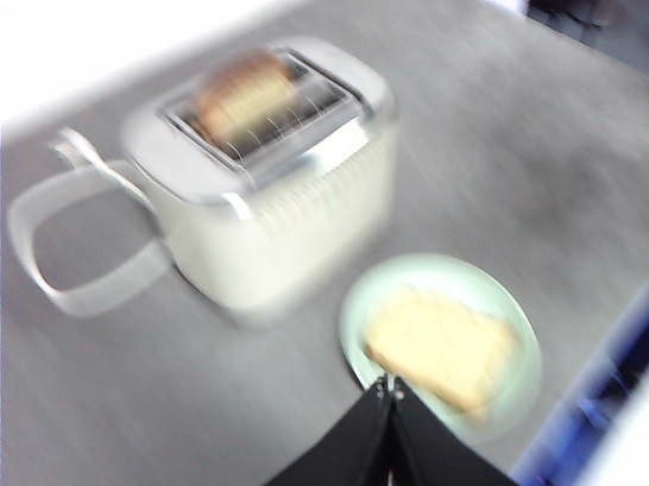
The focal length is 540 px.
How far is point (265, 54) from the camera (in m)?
0.495
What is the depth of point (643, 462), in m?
0.517
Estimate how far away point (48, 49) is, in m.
0.725
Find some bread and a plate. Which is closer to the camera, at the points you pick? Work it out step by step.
Bread: pixel (449, 349), depth ≈ 56.7 cm
Plate: pixel (445, 276), depth ≈ 63.0 cm
Compare the depths: 56.7 < 63.0
Closer to the camera: bread
